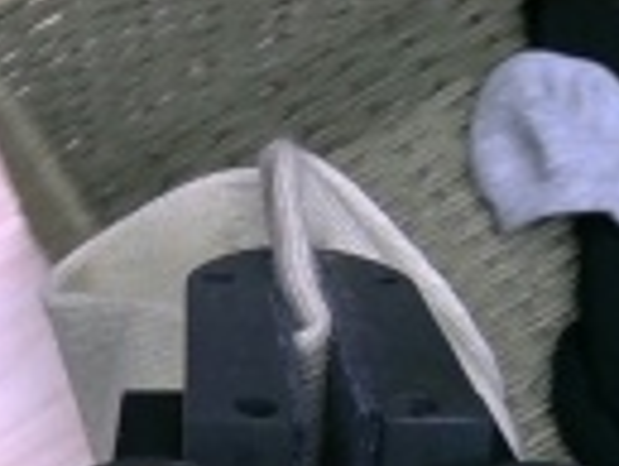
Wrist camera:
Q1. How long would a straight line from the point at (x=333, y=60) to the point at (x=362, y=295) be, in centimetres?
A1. 30.0 centimetres

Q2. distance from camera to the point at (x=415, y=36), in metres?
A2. 0.411 metres

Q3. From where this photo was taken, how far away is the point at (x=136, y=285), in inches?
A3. 6.9 inches

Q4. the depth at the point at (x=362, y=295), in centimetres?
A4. 11.3 centimetres

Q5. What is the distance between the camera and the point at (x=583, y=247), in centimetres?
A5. 37.6 centimetres

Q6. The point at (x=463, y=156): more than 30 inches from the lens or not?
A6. no

